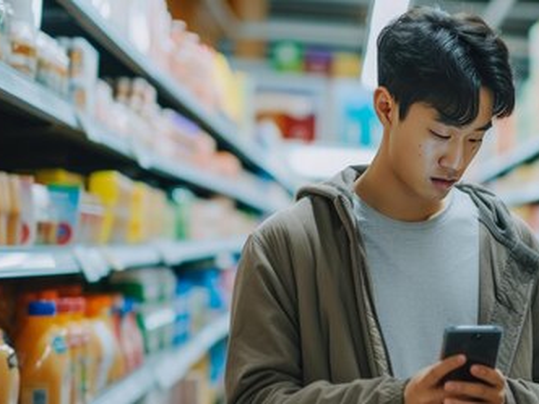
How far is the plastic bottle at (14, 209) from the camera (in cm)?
203.3
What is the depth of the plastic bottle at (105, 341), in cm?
265.4
